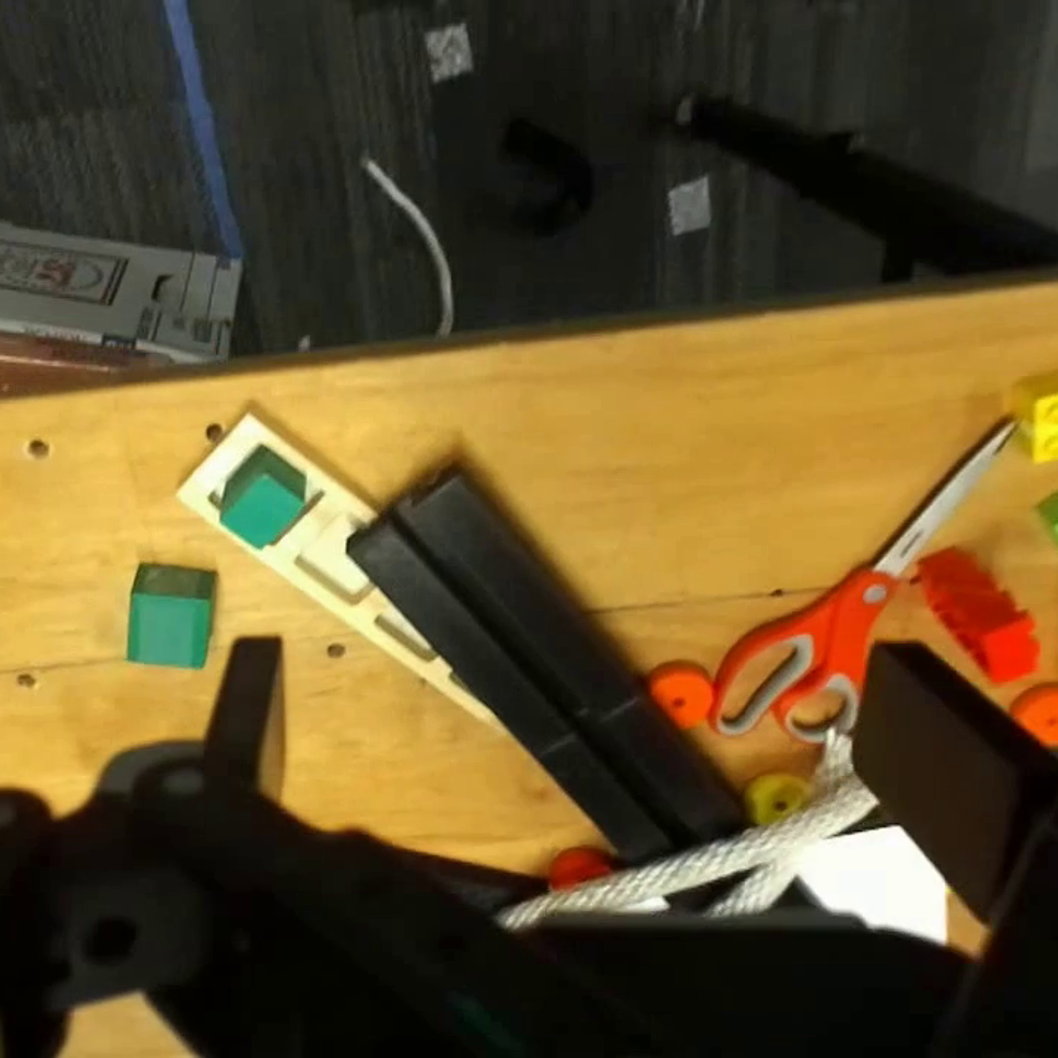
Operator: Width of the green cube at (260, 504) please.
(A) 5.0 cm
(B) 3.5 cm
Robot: B
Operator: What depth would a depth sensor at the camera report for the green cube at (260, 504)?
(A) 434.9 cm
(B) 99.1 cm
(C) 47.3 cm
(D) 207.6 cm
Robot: C
